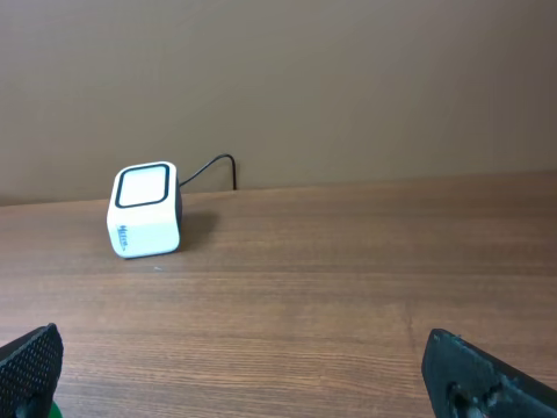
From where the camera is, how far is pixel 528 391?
0.221 feet

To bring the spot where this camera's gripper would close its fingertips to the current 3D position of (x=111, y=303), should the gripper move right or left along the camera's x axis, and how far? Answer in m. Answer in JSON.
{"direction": "left", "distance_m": 0.175}

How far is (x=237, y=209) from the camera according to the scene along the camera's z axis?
0.580 metres

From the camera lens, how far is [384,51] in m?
0.529

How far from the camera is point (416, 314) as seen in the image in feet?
1.167

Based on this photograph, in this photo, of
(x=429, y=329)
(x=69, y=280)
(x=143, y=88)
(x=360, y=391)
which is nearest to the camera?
(x=360, y=391)

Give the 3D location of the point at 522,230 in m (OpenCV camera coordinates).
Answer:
(0.281, 0.025, 0.461)

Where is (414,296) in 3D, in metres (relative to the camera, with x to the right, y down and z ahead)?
(0.130, 0.085, 0.376)

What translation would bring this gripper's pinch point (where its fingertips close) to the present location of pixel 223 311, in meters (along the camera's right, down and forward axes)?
(-0.047, 0.069, 0.282)

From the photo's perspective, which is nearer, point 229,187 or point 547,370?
point 547,370

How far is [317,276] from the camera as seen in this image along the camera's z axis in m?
0.416

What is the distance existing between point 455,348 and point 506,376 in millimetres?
14

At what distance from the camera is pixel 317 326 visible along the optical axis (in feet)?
1.143

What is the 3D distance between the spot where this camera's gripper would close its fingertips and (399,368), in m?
0.251

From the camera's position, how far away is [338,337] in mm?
336

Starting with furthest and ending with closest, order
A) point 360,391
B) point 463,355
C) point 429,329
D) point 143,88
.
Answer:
1. point 143,88
2. point 429,329
3. point 360,391
4. point 463,355

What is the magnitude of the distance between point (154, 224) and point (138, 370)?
193 mm

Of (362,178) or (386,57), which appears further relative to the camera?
(362,178)

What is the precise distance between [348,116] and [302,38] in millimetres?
131

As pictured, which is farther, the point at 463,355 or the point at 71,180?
the point at 71,180

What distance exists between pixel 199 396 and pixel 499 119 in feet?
1.774

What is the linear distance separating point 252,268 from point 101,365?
18.6 cm

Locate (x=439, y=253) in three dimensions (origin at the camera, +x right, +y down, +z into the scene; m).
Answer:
(0.177, 0.050, 0.435)

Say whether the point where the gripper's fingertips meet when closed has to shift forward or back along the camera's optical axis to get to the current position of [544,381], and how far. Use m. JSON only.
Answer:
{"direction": "forward", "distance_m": 0.193}

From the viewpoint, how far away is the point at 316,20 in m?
0.513

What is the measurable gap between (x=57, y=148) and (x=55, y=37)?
0.610ft

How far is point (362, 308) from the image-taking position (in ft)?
1.202
